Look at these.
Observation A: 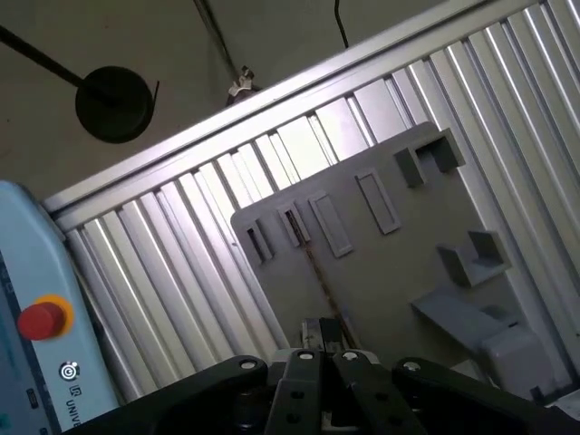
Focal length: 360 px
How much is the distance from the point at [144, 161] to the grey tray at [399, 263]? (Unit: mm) The segment joining the point at [144, 161] and the grey tray at [399, 263] has a length of 251 millimetres.
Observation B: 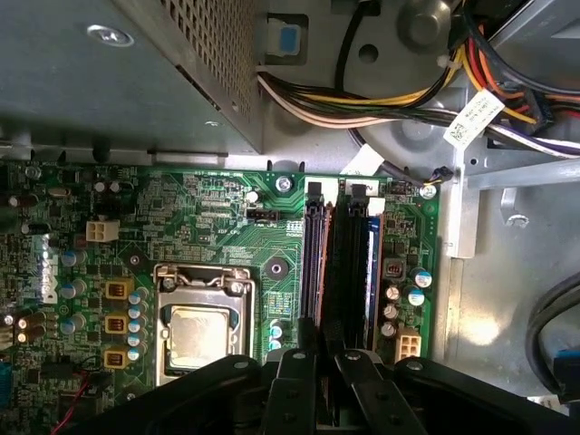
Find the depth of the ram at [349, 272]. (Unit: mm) The distance between the camera and the ram at [349, 272] comes out to 166 millimetres.
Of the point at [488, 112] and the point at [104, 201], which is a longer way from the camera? Comparing how far the point at [488, 112] and the point at [104, 201] are from the camera, the farther is the point at [104, 201].
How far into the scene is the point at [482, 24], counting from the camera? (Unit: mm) Measured from the camera, the point at [482, 24] is 129 millimetres away.
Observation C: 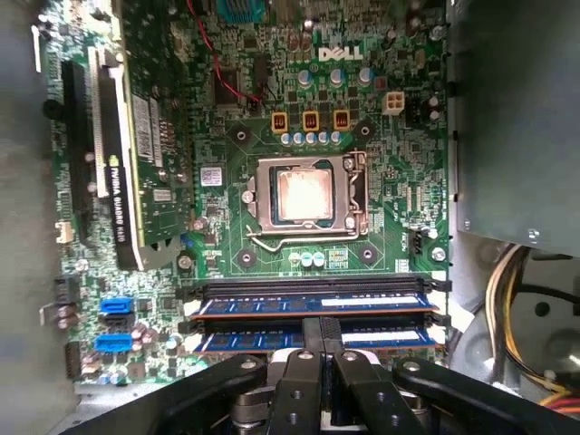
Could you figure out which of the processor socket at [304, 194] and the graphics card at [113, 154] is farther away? Out of the processor socket at [304, 194] and the graphics card at [113, 154], the one further from the camera is the processor socket.
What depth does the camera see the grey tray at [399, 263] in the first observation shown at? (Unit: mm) The camera sees the grey tray at [399, 263] in the first observation shown at a depth of 326 millimetres.
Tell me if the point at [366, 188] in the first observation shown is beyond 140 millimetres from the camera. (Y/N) Y
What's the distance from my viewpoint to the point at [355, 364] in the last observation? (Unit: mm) The photo places the point at [355, 364] in the last observation at a depth of 113 millimetres.
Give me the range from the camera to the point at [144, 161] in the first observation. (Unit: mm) The distance from the camera to the point at [144, 161] in the first observation is 327 millimetres.
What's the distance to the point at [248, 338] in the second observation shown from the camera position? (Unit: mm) Measured from the camera, the point at [248, 338] in the second observation shown is 184 millimetres away.
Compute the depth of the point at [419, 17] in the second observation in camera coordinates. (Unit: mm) The point at [419, 17] in the second observation is at a depth of 184 millimetres.
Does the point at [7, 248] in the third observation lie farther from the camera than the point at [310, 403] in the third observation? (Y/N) Y
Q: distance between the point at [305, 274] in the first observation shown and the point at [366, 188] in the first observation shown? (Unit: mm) The distance of the point at [305, 274] in the first observation shown from the point at [366, 188] in the first observation shown is about 95 millimetres.
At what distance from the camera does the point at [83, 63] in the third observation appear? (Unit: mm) From where the picture was taken, the point at [83, 63] in the third observation is about 216 millimetres away.
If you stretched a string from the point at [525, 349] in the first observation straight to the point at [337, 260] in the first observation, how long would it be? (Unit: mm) The Euclidean distance from the point at [525, 349] in the first observation to the point at [337, 260] in the first observation measures 162 millimetres.
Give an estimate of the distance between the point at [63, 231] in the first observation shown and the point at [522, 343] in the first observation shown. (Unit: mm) Between the point at [63, 231] in the first observation shown and the point at [522, 343] in the first observation shown, the distance is 368 millimetres.
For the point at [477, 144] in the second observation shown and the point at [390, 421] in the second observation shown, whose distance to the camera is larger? Comparing the point at [477, 144] in the second observation shown with the point at [390, 421] in the second observation shown, the object at greater depth is the point at [477, 144] in the second observation shown.
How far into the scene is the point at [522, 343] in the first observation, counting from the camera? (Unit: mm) Relative to the camera, the point at [522, 343] in the first observation sits at a depth of 191 millimetres.
